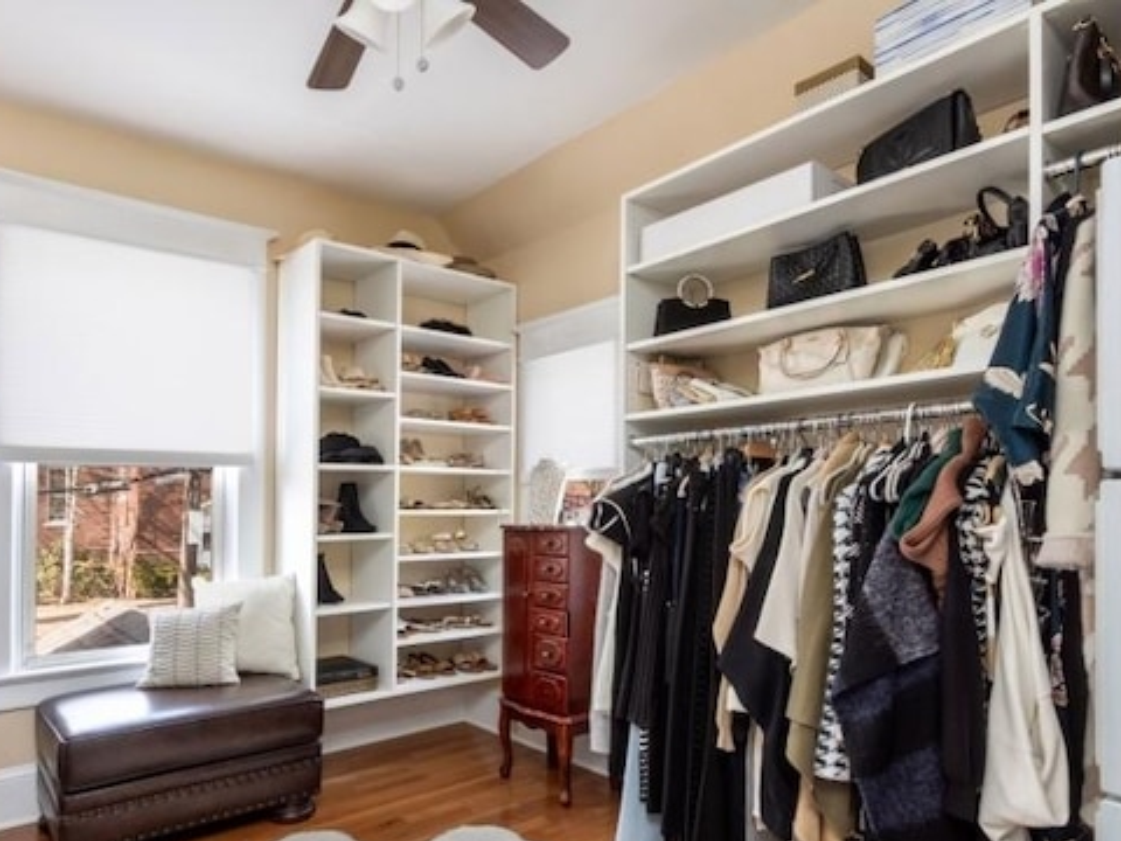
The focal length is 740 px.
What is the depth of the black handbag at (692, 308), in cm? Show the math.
Endpoints: (653, 322), (731, 305)
True size ≈ 28.6 cm
Apparent size = √((731 − 653)² + (322 − 305)²) = 80 px
Distance from the camera = focal length × true size / apparent size = 740 × 28.6 / 80 = 264.6 cm
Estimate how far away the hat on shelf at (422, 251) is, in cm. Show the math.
Endpoints: (389, 238), (453, 261)
True size ≈ 32.3 cm
Apparent size = √((453 − 389)² + (261 − 238)²) = 68 px
Distance from the camera = focal length × true size / apparent size = 740 × 32.3 / 68 = 351.5 cm
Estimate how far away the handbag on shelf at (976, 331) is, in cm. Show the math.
Endpoints: (993, 304), (969, 370)
True size ≈ 17.8 cm
Apparent size = √((993 − 969)² + (370 − 304)²) = 70 px
Distance from the camera = focal length × true size / apparent size = 740 × 17.8 / 70 = 188.2 cm
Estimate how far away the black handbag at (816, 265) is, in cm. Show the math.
Endpoints: (767, 284), (864, 258)
True size ≈ 30.5 cm
Apparent size = √((864 − 767)² + (284 − 258)²) = 100 px
Distance from the camera = focal length × true size / apparent size = 740 × 30.5 / 100 = 225.7 cm
